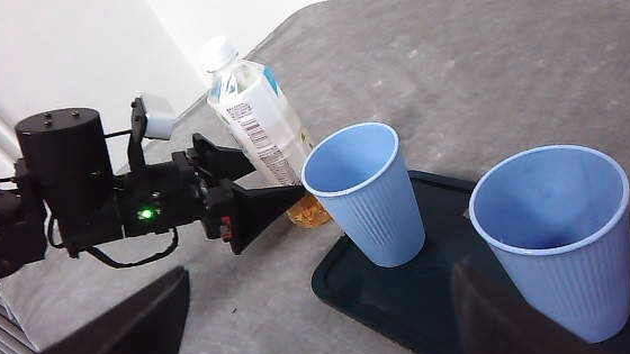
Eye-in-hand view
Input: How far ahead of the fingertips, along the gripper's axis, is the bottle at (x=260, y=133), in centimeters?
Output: 30.1
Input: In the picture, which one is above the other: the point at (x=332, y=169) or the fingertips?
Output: the point at (x=332, y=169)
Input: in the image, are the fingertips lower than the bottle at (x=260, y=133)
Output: yes
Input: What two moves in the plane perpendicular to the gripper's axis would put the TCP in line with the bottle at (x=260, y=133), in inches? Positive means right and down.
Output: (-2.0, 2.4)
